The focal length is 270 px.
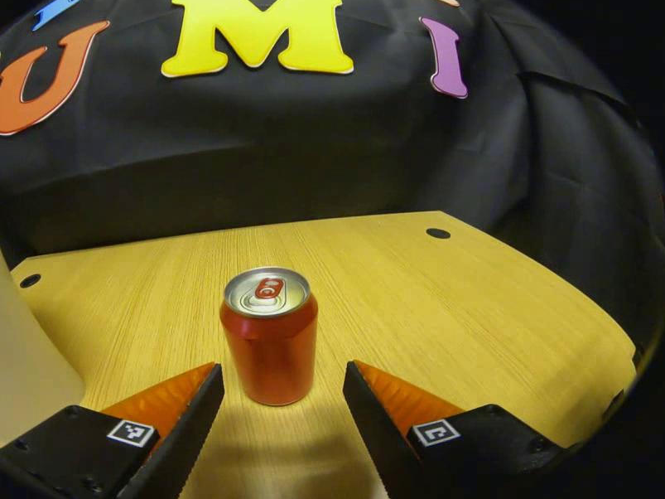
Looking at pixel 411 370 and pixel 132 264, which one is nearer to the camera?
pixel 411 370

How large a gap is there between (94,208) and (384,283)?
0.516 metres

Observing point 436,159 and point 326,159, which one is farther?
point 436,159

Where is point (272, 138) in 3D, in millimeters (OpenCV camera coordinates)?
(-95, -219, 411)

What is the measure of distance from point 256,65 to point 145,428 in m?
0.518

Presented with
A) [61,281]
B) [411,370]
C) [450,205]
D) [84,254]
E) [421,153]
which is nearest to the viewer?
[411,370]

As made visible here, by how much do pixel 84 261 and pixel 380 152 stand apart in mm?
642

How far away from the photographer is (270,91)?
1.211 ft

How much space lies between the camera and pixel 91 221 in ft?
1.129

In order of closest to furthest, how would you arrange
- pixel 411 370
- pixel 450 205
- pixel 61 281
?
1. pixel 411 370
2. pixel 61 281
3. pixel 450 205

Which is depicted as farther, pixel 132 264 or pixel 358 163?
pixel 358 163

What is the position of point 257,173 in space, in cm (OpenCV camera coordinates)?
(-12.6, -15.2, 43.2)

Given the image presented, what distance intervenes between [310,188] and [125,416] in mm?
480

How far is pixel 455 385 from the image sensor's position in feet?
0.644

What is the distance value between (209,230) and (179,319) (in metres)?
0.253

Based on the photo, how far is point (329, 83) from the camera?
0.398 metres

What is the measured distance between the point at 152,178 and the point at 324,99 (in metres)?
0.342

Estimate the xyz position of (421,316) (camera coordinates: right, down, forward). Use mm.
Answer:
(107, 85, 289)

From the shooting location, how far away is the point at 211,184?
0.414 m

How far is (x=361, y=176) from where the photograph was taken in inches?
20.49

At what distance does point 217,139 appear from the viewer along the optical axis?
0.377 metres

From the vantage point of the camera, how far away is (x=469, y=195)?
2.243 feet

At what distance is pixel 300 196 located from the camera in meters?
0.491
